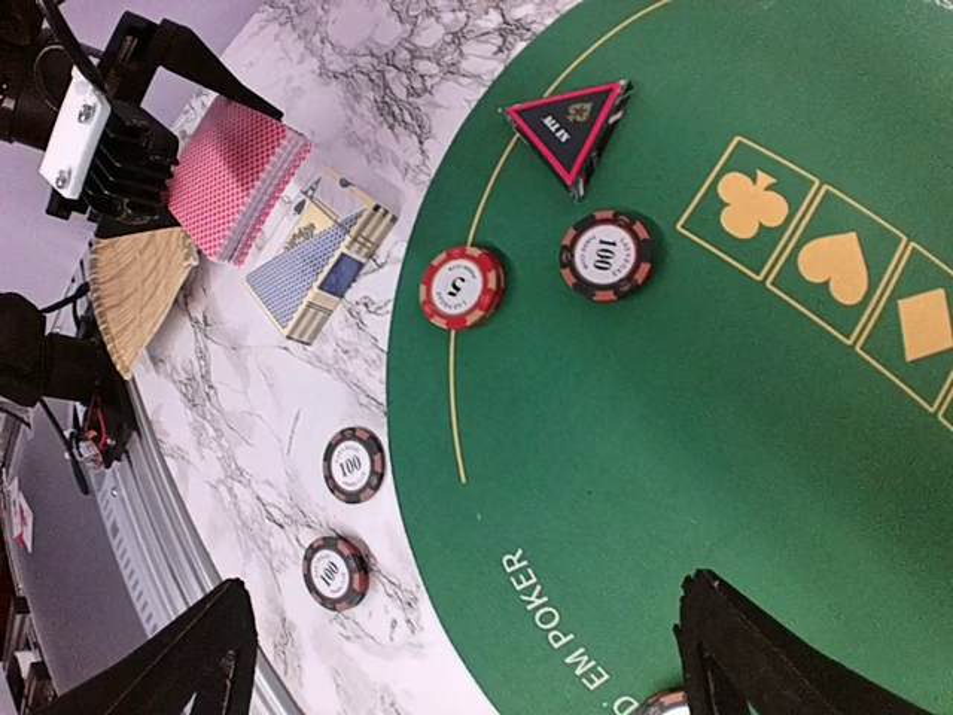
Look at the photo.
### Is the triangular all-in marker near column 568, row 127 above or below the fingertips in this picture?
above

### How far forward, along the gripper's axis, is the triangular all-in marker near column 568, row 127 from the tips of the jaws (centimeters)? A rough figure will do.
19 cm

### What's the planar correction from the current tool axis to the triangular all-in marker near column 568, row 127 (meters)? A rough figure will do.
0.05 m to the right; 0.09 m up

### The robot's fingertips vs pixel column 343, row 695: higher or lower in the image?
higher

